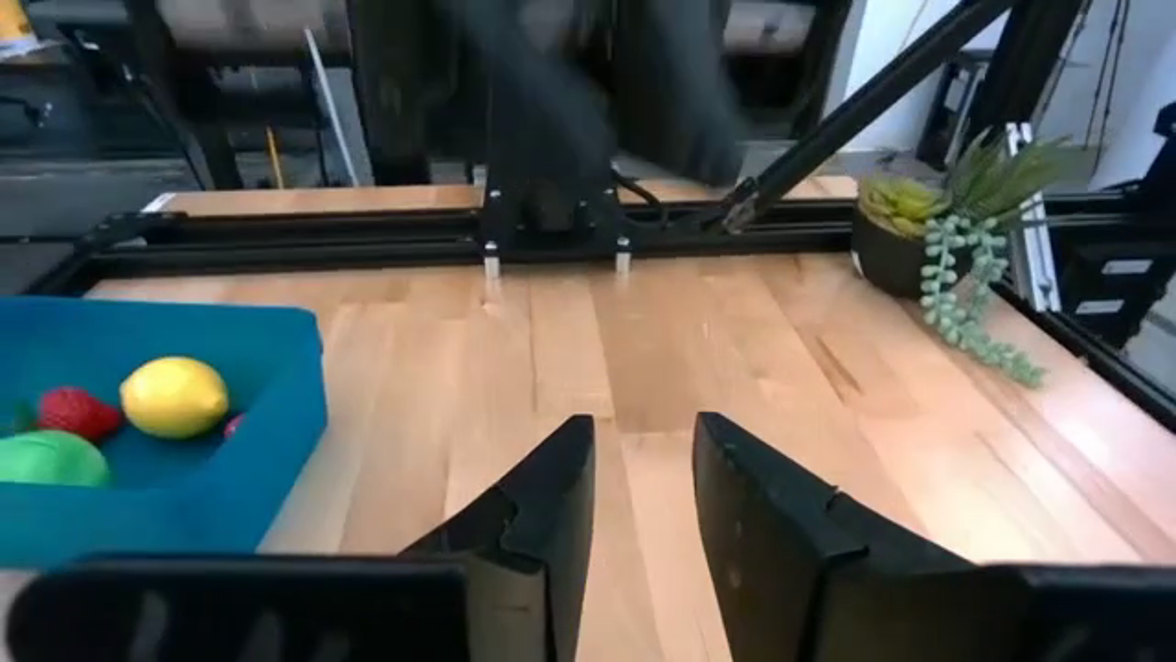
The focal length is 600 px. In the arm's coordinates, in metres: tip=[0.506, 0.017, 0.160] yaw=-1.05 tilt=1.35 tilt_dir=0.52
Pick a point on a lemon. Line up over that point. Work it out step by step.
Lemon: pixel (173, 392)
Going straight down, the gripper lands: below the picture
Offset right in the picture ≈ -0.221 m
Offset up in the picture ≈ 0.155 m
Picture right, in the arm's axes = (cos(yaw), sin(yaw)) = (cos(-1.05), sin(-1.05)) = (0.498, -0.867)
Picture up, in the arm's axes = (-sin(yaw), cos(yaw)) = (0.867, 0.498)
Move = offset right × picture right + offset up × picture up = -0.221 × (0.498, -0.867) + 0.155 × (0.867, 0.498) = (0.024, 0.269) m
Goal = tip + move = (0.506, 0.017) + (0.024, 0.269) = (0.530, 0.286) m
Distance to move = √(0.024² + 0.269²) = 0.270 m
Lined up before the move (within 0.02 m)? 0.270 ≥ 0.02, so no
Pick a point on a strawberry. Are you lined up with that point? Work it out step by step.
Strawberry: pixel (70, 412)
Going straight down, the gripper lands: below the picture
Offset right in the picture ≈ -0.277 m
Offset up in the picture ≈ 0.152 m
Picture right, in the arm's axes = (cos(yaw), sin(yaw)) = (cos(-1.05), sin(-1.05)) = (0.498, -0.867)
Picture up, in the arm's axes = (-sin(yaw), cos(yaw)) = (0.867, 0.498)
Move = offset right × picture right + offset up × picture up = -0.277 × (0.498, -0.867) + 0.152 × (0.867, 0.498) = (-0.006, 0.316) m
Goal = tip + move = (0.506, 0.017) + (-0.006, 0.316) = (0.500, 0.333) m
Distance to move = √((-0.006)² + 0.316²) = 0.316 m
Lined up (within 0.02 m)? 0.316 ≥ 0.02, so no
